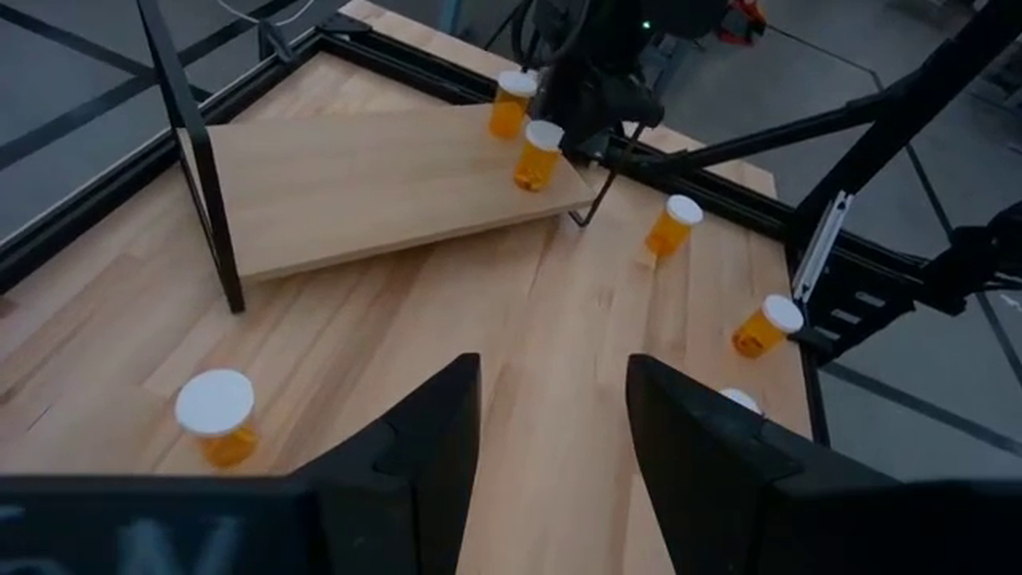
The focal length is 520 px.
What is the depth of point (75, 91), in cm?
167.0
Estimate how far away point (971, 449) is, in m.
1.839
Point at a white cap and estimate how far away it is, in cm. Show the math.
Pixel: (214, 404)
Endpoints: (214, 371), (214, 435)
Size in pixels = 435 − 371 = 64 px
Physical size ≈ 4.3 cm
Distance from the camera = focal length × physical size ÷ size in pixels = 520 × 4.3 ÷ 64 = 34.9 cm
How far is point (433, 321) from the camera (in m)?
0.497
